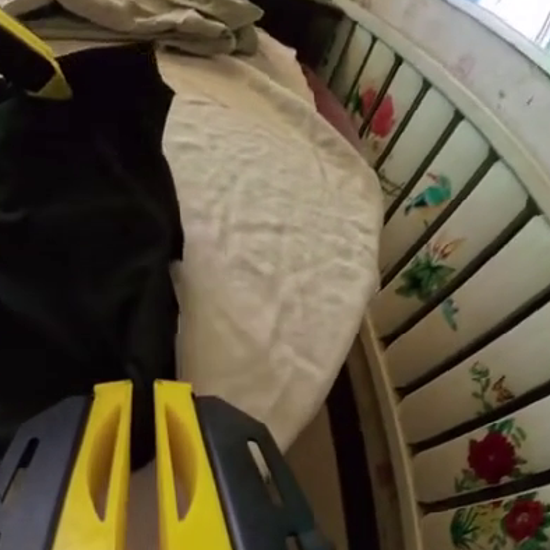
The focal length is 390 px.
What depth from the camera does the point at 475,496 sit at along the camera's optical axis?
0.65 m

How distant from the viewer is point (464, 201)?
2.626 feet

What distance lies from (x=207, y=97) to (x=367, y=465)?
0.97m

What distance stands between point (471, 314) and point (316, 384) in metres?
0.62

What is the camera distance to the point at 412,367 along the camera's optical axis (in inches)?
34.97

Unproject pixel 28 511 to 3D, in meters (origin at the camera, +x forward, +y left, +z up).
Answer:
(0.054, 0.045, -0.044)

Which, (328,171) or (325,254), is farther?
(328,171)

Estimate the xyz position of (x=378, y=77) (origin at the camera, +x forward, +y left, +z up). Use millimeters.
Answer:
(1046, -310, 539)

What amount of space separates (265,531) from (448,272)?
33.29 inches

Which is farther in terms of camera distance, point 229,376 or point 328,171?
point 328,171

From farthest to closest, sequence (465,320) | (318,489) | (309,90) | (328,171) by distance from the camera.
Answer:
(318,489) → (465,320) → (309,90) → (328,171)

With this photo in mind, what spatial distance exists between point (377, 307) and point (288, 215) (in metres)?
0.72

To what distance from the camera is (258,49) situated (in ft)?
2.08

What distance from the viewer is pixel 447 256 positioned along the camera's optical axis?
0.83 meters

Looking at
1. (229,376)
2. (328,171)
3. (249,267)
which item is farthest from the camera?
(328,171)

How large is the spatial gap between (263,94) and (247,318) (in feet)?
1.15

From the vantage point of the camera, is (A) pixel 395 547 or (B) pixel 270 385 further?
(A) pixel 395 547

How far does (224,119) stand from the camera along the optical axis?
432mm

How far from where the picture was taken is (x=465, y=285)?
783mm

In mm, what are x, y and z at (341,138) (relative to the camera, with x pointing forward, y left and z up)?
(464, -83, 158)

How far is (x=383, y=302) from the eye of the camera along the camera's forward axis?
1.01 m

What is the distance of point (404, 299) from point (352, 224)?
0.60m

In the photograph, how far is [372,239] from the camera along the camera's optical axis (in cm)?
38.9
